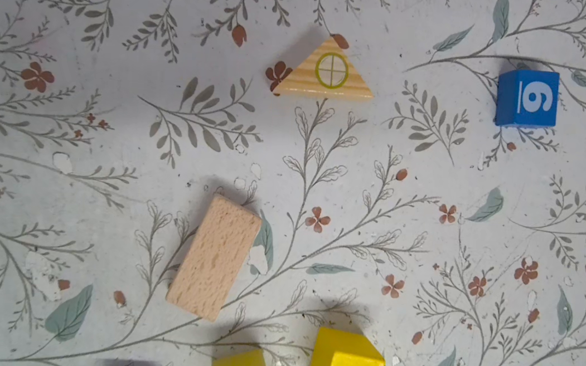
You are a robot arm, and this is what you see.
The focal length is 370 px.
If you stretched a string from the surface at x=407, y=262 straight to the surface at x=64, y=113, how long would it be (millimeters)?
212
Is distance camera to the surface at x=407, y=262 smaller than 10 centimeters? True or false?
false
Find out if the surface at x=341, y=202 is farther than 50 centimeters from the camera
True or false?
false
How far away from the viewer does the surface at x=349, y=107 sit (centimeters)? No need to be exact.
23
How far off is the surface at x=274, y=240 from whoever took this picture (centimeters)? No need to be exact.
22
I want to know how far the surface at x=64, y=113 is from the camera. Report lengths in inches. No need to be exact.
8
